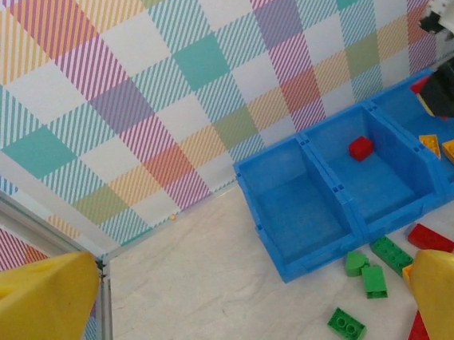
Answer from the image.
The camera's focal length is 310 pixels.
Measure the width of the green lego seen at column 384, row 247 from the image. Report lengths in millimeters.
35 millimeters

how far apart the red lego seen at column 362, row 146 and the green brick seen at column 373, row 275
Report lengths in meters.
0.28 meters

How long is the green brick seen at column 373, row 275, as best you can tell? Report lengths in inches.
2 inches

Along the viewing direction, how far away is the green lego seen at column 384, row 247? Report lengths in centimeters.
53 centimeters

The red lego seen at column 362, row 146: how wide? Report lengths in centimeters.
5 centimeters

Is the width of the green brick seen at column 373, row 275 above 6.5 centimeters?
No

